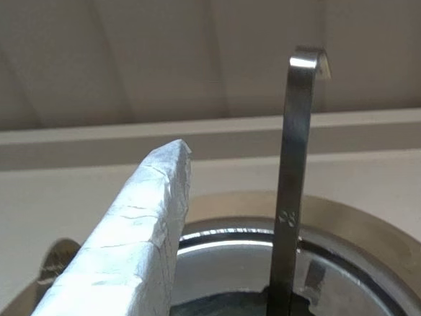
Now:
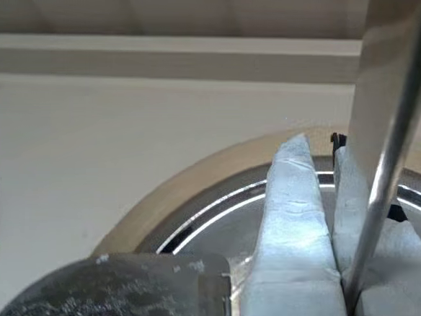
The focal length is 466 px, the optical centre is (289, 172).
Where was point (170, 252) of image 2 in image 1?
out of view
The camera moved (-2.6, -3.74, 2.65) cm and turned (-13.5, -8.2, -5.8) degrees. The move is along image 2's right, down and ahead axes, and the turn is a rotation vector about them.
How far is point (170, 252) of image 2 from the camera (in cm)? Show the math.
Match in image 1: out of view, so can't triangulate
Estimated depth ≈ 26.1 cm
